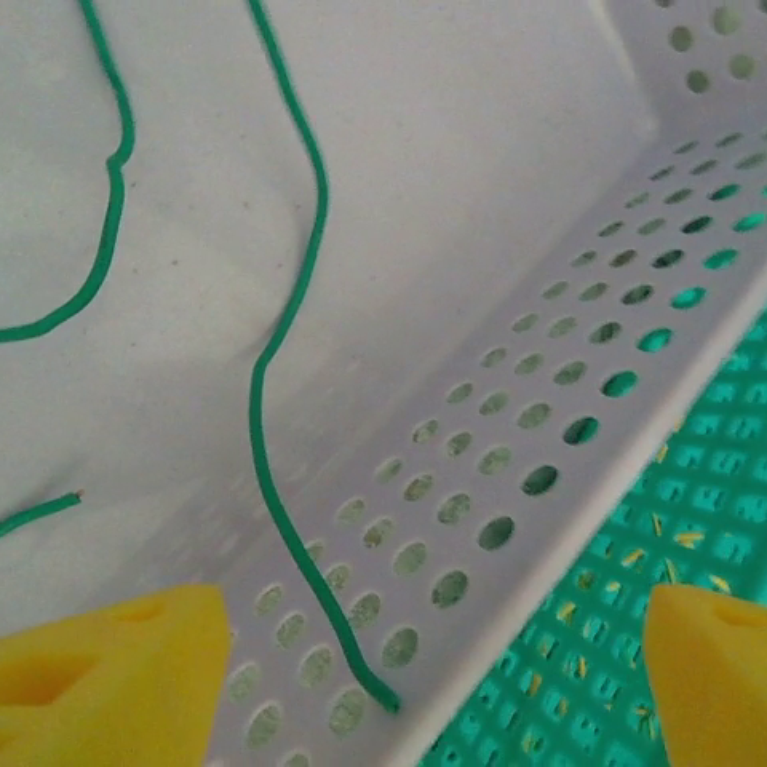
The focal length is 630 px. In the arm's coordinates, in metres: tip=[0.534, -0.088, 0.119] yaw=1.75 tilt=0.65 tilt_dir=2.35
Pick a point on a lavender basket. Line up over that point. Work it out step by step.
Lavender basket: pixel (579, 304)
Where the gripper would land: (259, 488)
Error right in the image ≈ 0.082 m
Error up in the image ≈ 0.048 m
Image right, in the arm's axes = (cos(yaw), sin(yaw)) = (cos(1.75), sin(1.75)) = (-0.178, 0.984)
Image up, in the arm's axes = (-sin(yaw), cos(yaw)) = (-0.984, -0.178)
Move = error right · image right + error up · image up = 0.082 · (-0.178, 0.984) + 0.048 · (-0.984, -0.178) = (-0.062, 0.072) m
Goal = tip + move = (0.534, -0.088) + (-0.062, 0.072) = (0.472, -0.016) m
Distance to move = √((-0.062)² + 0.072²) = 0.095 m
Lined up before moving (within 0.02 m)? 0.095 ≥ 0.02, so no
